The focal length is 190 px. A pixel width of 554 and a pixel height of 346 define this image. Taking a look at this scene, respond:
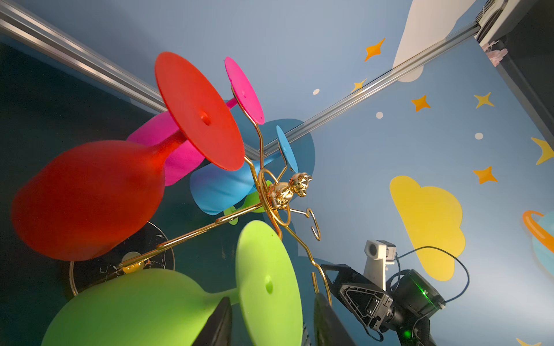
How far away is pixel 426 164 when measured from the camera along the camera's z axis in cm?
69.1

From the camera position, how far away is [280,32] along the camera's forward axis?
440mm

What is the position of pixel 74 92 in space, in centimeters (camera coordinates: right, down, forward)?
(-34.7, -16.4, 34.1)

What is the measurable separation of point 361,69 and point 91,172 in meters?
0.77

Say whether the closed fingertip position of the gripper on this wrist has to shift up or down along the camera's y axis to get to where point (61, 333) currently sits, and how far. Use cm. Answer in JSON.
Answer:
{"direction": "down", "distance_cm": 3.4}

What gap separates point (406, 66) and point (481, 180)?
1.446 feet

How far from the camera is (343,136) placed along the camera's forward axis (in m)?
0.81

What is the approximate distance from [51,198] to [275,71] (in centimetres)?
54.0

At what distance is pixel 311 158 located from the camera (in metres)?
0.86

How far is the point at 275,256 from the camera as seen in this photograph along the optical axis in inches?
5.47

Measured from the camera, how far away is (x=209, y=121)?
0.427ft

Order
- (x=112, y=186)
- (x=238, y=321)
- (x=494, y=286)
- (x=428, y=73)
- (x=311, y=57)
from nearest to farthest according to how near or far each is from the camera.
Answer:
(x=112, y=186)
(x=238, y=321)
(x=311, y=57)
(x=494, y=286)
(x=428, y=73)

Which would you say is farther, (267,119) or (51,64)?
(267,119)

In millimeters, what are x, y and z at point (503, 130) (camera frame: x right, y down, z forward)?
(731, -187, 620)

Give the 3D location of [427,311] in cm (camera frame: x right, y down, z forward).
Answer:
(29.4, 21.1, 37.0)

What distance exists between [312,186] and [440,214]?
17.84 inches

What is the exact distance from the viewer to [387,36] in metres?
0.56

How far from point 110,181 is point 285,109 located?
0.67m

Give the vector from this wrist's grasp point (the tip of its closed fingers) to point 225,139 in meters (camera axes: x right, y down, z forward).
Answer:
(-0.033, -0.085, 0.041)

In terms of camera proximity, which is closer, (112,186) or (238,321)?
(112,186)

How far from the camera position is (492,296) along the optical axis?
0.60m

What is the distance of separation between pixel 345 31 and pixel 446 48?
0.46 m

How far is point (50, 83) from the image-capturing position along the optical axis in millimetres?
315

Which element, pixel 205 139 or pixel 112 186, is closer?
pixel 205 139

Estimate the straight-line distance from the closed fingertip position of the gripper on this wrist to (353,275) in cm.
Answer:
37.3

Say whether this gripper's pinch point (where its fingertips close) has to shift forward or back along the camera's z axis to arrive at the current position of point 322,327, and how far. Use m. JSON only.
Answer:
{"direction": "back", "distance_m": 0.020}

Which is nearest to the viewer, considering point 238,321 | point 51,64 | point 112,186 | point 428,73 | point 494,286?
point 112,186
